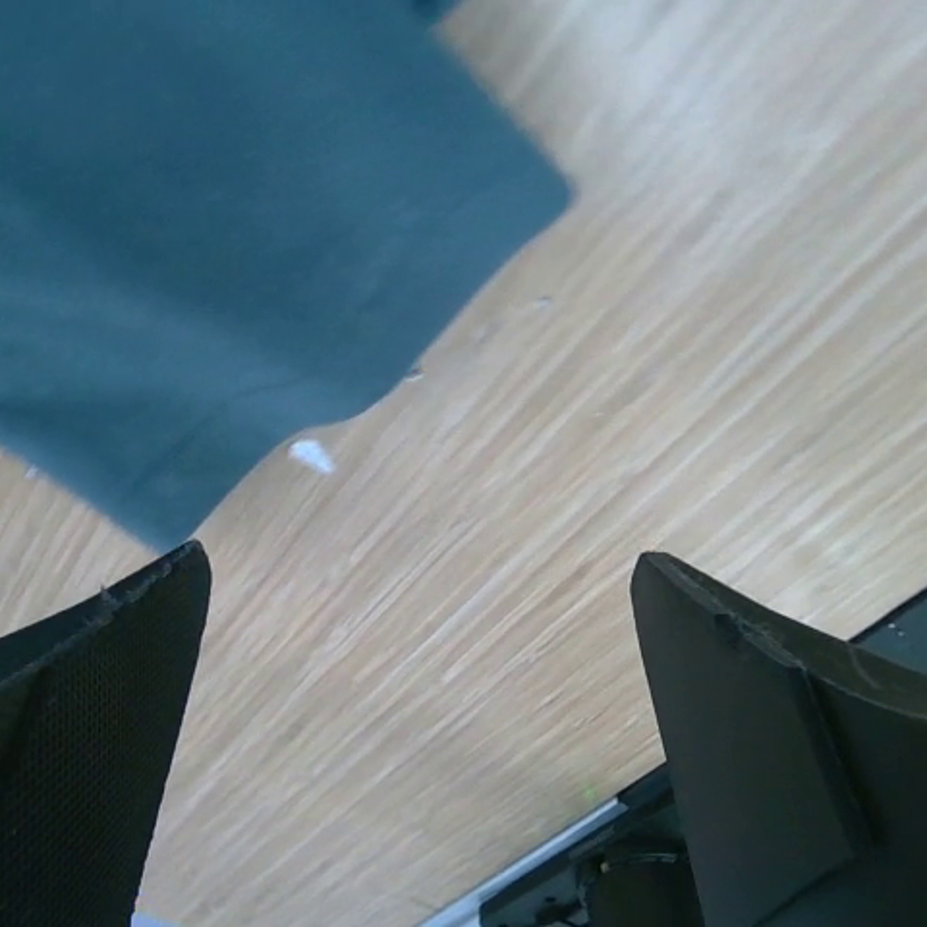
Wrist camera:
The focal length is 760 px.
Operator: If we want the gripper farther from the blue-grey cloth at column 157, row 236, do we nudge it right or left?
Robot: right
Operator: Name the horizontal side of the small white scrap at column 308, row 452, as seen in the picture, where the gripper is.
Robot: right
